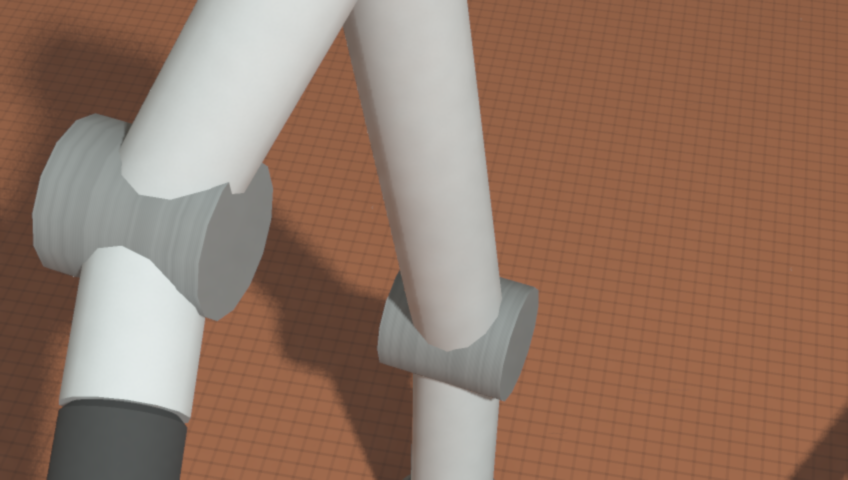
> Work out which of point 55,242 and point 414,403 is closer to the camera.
point 55,242
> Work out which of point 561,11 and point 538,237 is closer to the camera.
point 538,237
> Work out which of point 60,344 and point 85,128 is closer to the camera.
point 85,128
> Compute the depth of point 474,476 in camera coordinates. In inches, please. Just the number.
32.7
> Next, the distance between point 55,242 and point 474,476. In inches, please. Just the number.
13.8
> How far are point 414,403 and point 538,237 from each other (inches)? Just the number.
12.4
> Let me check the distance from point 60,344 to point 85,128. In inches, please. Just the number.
19.7
